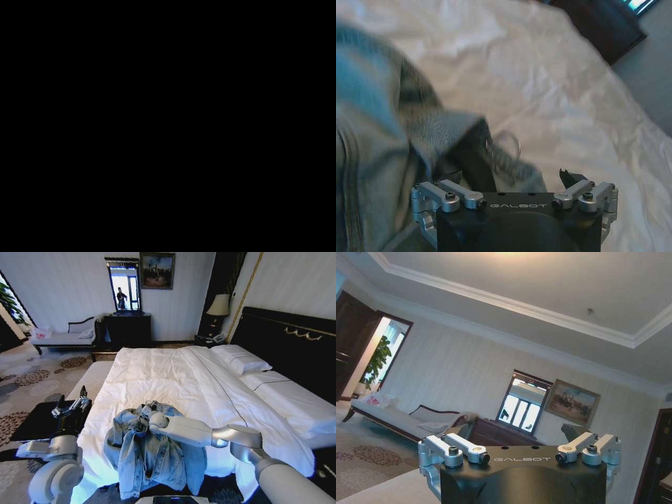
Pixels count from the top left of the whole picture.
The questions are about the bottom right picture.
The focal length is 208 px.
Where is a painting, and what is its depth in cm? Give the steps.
Pixel: (572, 401)
Endpoints: (548, 394), (595, 411)
Size in the image = sqrt((595 - 548)^2 + (411 - 394)^2) = 50 px
Real size ≈ 83.4 cm
Distance from the camera = focal length * real size / size in the image = 208 * 83.4 / 50 = 346.9 cm
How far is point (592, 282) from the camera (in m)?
2.077
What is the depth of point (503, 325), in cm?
361.9
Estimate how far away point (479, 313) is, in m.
3.527
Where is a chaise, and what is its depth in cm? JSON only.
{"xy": [403, 420], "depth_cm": 311.7}
